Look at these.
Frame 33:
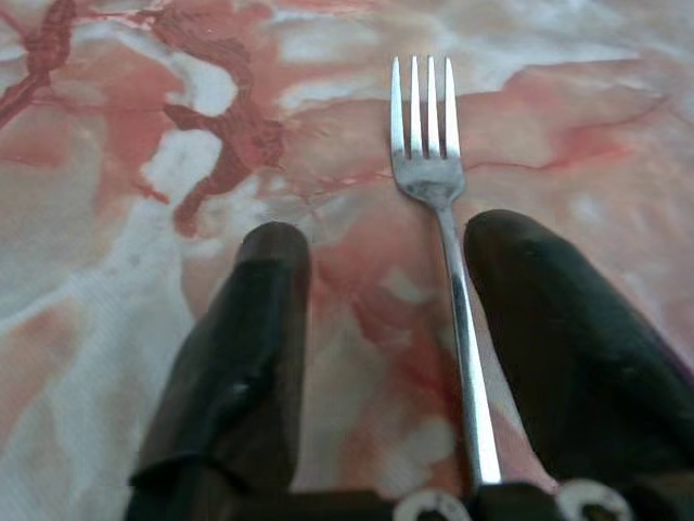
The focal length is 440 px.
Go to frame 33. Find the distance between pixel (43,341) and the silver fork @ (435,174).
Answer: Roughly 124 mm in a straight line.
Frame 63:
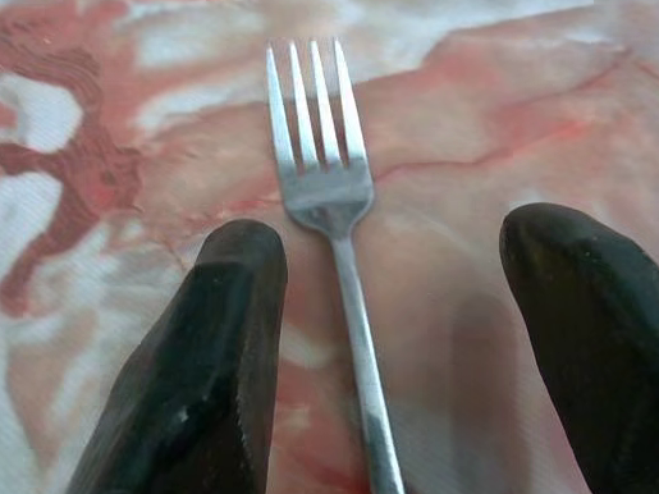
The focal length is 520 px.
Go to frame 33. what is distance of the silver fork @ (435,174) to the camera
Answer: The camera is 149 mm from the silver fork @ (435,174).
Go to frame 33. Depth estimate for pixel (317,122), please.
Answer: About 163 mm.
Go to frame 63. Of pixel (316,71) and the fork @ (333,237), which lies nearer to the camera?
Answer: The fork @ (333,237), by the look of it.
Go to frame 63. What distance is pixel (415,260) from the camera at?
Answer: It's roughly 124 mm from the lens.
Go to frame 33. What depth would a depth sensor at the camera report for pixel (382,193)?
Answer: Looks like 146 mm.
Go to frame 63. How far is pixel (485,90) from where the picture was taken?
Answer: Somewhere near 159 mm.
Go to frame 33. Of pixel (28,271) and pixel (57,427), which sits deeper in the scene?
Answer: Looks like pixel (28,271).
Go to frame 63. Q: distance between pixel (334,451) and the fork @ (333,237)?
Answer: About 49 mm.
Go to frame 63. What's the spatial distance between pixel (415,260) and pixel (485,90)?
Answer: Just about 68 mm.
